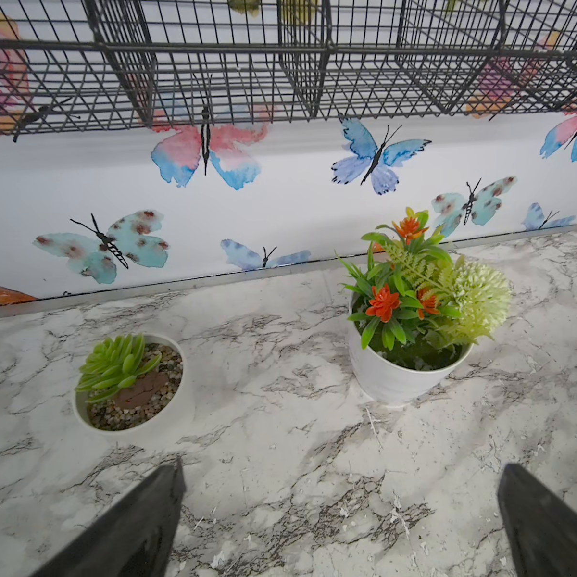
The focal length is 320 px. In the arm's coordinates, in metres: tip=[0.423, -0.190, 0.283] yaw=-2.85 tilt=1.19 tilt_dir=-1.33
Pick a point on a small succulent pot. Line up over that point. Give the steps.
Small succulent pot: at (138, 417)
Going straight down, the gripper lands at: (299, 559)
Offset right in the picture ≈ -0.149 m
Offset up in the picture ≈ 0.087 m
Picture right, in the arm's axes = (cos(yaw), sin(yaw)) = (cos(-2.85), sin(-2.85)) = (-0.958, -0.287)
Picture up, in the arm's axes = (-sin(yaw), cos(yaw)) = (0.287, -0.958)
Move = offset right × picture right + offset up × picture up = -0.149 × (-0.958, -0.287) + 0.087 × (0.287, -0.958) = (0.168, -0.041) m
Goal = tip + move = (0.423, -0.190) + (0.168, -0.041) = (0.591, -0.231) m
Length of the move = √(0.168² + (-0.041)²) = 0.173 m
Lined up before moving (within 0.02 m)? 0.173 ≥ 0.02, so no
